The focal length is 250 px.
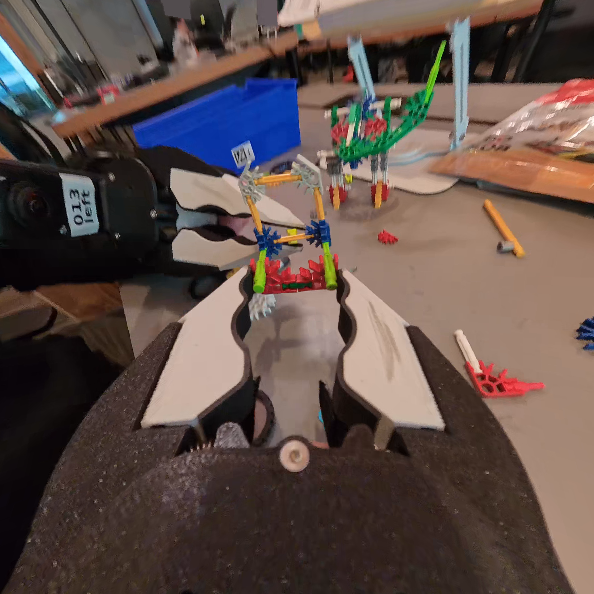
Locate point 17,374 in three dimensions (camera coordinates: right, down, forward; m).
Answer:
(-0.259, 0.072, 0.231)

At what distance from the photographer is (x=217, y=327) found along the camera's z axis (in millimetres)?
90

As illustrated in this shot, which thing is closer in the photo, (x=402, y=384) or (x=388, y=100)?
(x=402, y=384)

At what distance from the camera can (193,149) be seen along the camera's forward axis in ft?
1.363

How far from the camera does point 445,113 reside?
17.80 inches

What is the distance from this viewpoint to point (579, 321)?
0.576 feet

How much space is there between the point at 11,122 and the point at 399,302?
561.9 cm

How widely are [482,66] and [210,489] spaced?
121.25 inches

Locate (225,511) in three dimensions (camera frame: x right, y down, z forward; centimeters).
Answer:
(-1.3, 3.8, 4.4)

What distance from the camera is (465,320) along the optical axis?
0.195 meters

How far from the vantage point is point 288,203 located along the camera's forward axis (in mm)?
376

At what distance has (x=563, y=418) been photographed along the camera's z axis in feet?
0.473

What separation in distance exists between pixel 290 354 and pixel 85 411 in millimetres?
207

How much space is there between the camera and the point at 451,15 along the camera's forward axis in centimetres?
22.1

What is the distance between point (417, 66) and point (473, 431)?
2331 millimetres

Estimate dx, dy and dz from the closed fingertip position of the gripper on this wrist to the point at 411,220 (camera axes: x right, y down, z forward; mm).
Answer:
(131, -74, 135)

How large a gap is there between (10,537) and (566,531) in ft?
1.093

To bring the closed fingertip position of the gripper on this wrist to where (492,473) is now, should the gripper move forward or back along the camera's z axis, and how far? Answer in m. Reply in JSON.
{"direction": "back", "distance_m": 0.100}

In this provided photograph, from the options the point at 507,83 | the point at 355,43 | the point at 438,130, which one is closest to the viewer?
the point at 355,43

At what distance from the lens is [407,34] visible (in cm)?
146.6

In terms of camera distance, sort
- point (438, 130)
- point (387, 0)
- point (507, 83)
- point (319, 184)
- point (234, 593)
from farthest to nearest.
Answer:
point (507, 83) → point (438, 130) → point (387, 0) → point (319, 184) → point (234, 593)

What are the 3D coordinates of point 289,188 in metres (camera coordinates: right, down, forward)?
(-0.012, -0.177, 0.407)

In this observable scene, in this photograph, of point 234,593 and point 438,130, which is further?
point 438,130

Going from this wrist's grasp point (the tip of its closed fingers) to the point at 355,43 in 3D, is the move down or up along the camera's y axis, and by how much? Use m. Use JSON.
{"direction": "up", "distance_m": 0.321}

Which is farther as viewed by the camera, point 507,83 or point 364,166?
point 507,83

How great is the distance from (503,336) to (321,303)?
14.1 centimetres

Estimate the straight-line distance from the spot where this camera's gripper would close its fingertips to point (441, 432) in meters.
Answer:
0.109
